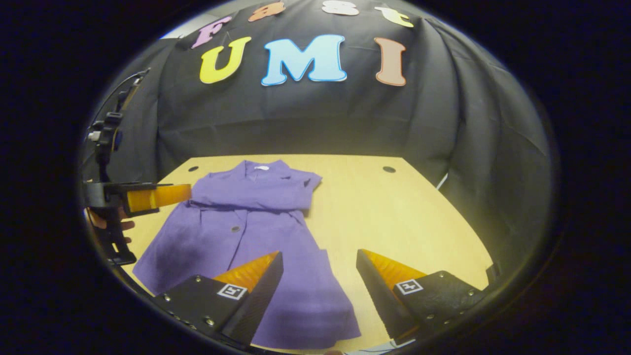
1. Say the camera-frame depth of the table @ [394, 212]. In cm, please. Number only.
34.3
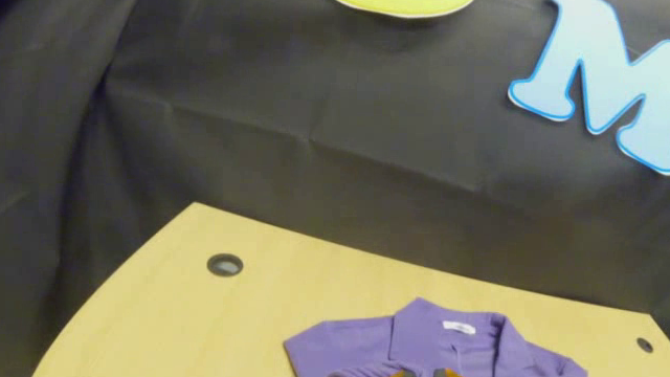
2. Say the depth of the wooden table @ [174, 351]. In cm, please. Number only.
34.6
